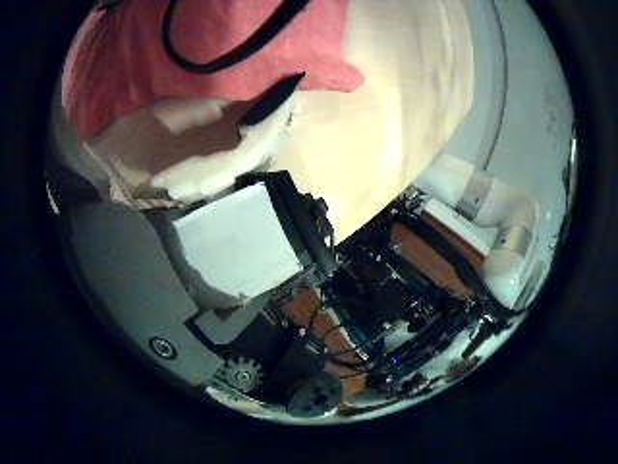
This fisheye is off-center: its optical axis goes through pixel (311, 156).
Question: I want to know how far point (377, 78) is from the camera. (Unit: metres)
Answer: 0.092 metres

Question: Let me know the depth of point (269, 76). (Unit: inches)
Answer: 2.4 inches

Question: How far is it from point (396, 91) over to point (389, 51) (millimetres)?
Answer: 35 millimetres

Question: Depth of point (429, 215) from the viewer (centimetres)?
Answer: 111.2 centimetres

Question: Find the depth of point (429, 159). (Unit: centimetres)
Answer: 20.7 centimetres

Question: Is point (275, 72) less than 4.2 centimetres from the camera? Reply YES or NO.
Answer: NO

